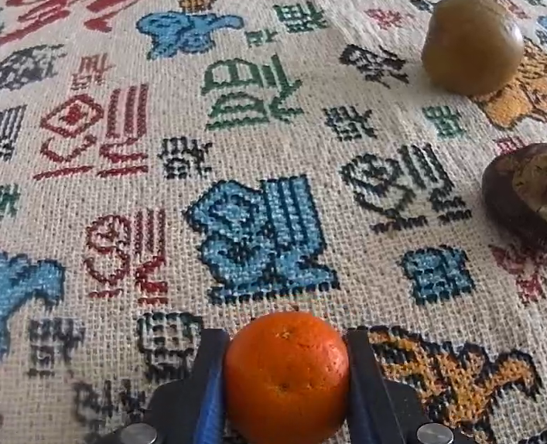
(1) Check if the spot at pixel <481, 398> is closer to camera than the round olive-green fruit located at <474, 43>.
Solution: yes
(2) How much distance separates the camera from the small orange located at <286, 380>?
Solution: 0.100 metres
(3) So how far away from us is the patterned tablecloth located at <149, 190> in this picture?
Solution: 0.173 metres
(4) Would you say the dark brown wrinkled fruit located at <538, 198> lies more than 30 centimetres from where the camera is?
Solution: no
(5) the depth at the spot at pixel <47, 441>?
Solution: 0.113 metres
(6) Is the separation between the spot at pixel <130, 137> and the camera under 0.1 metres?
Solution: no
